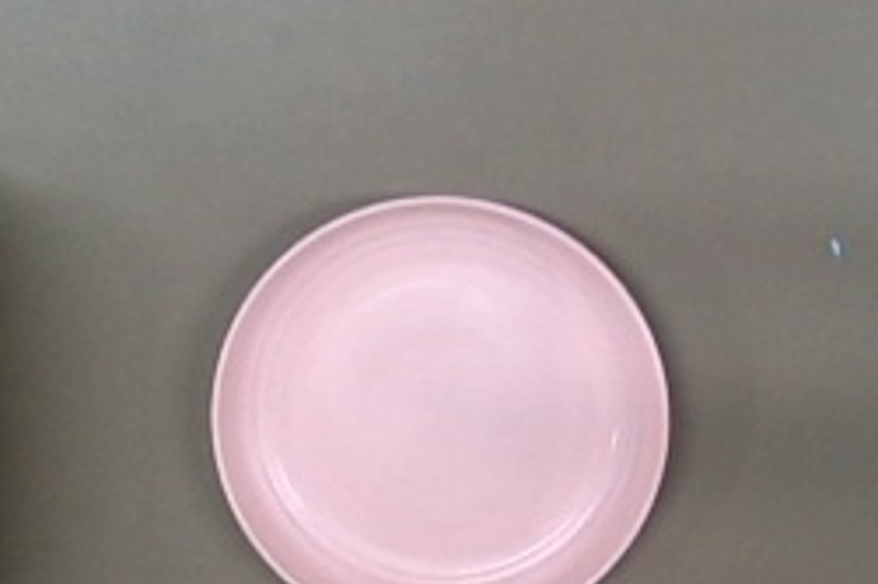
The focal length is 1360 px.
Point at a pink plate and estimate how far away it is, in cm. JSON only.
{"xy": [439, 375], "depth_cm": 60.8}
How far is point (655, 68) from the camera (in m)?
0.59
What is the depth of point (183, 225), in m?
0.60
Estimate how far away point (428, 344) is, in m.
0.61
